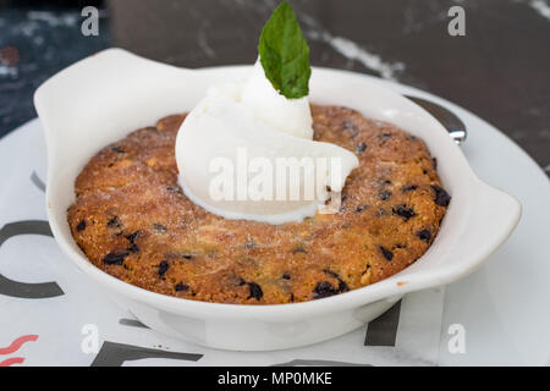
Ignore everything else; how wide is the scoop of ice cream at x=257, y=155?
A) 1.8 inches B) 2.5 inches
B) 2.5 inches
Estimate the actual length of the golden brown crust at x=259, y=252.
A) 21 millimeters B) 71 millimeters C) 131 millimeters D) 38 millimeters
C) 131 millimeters
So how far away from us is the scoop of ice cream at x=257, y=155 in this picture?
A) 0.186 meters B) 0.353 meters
B) 0.353 meters
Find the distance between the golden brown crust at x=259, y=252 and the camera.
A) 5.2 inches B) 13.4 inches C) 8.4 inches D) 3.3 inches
B) 13.4 inches
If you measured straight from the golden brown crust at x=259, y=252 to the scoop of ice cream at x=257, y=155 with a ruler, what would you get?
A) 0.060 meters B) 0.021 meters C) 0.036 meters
C) 0.036 meters
